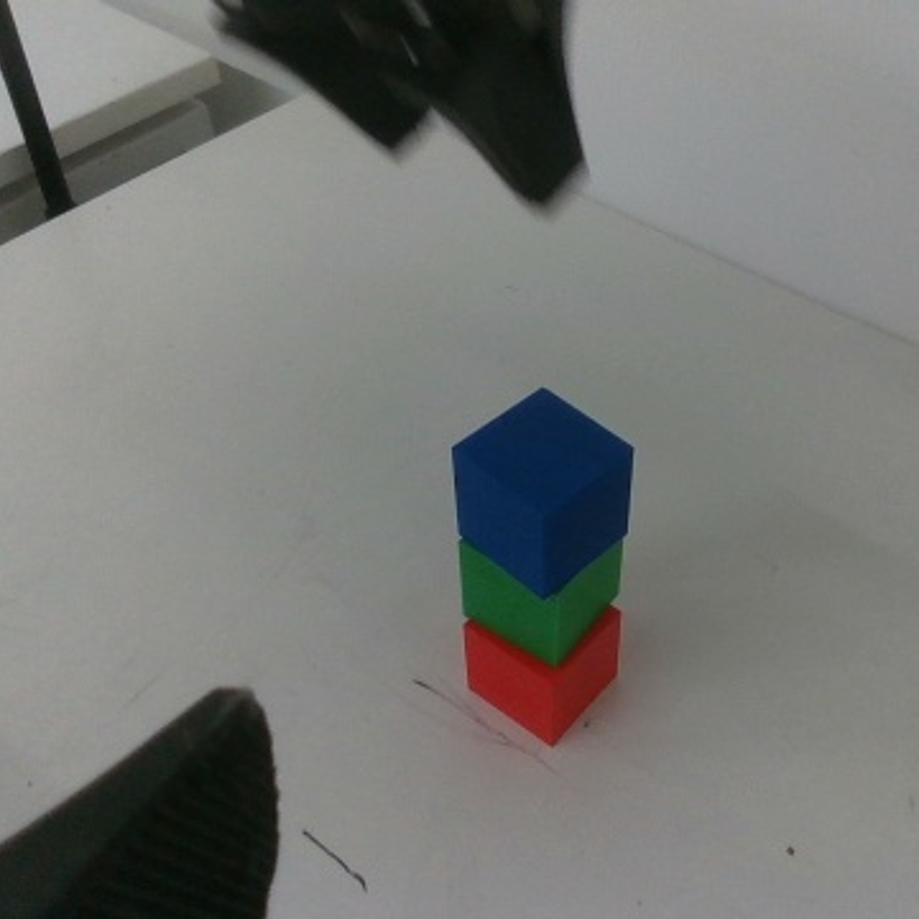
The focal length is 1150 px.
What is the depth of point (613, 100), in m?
0.767
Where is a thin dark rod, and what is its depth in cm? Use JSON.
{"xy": [11, 59], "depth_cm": 79.5}
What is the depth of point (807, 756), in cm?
51.2
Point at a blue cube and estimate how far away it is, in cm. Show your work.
Location: (545, 468)
Opposite edges: (472, 435), (612, 542)
Apparent size = sqrt((612 - 472)**2 + (542 - 435)**2) = 176 px
Actual size ~ 7.0 cm
Depth = focal length * actual size / apparent size = 1150 * 7.0 / 176 = 45.7 cm
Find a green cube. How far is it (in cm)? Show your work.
Location: (545, 624)
Opposite edges: (463, 603), (608, 603)
Apparent size = 608 - 463 = 145 px
Actual size ~ 6.1 cm
Depth = focal length * actual size / apparent size = 1150 * 6.1 / 145 = 48.4 cm
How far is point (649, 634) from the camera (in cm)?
55.8
